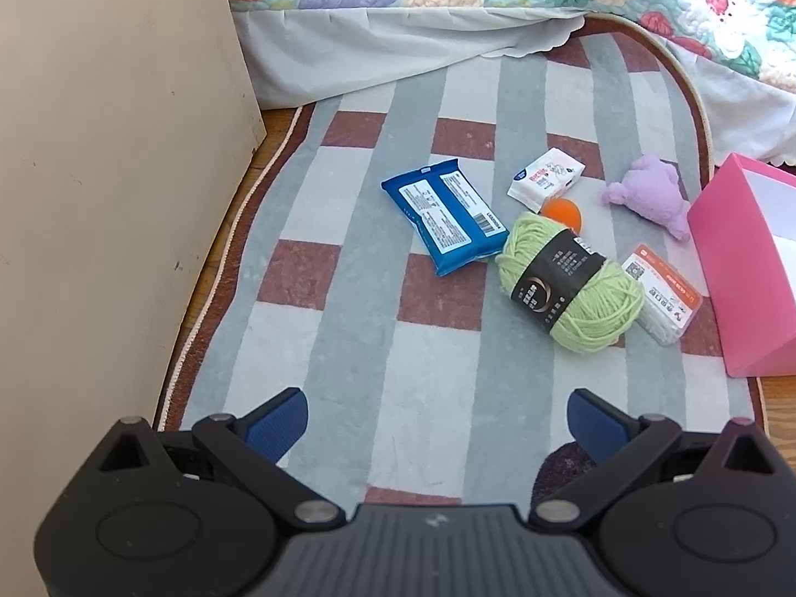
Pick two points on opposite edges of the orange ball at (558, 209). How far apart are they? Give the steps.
Physical size ≈ 3.8 cm
Edge pixels: (545, 202), (581, 221)
Size in pixels = √((581 - 545)² + (221 - 202)²) = 41 px
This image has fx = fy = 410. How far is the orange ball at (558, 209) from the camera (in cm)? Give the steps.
Distance from the camera = focal length · physical size / size in pixels = 410 · 3.8 / 41 = 38.0 cm
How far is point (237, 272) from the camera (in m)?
0.361
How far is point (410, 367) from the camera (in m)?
0.325
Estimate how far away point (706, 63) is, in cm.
37.7
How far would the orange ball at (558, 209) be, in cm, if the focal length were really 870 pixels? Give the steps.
Distance from the camera = focal length · physical size / size in pixels = 870 · 3.8 / 41 = 80.6 cm
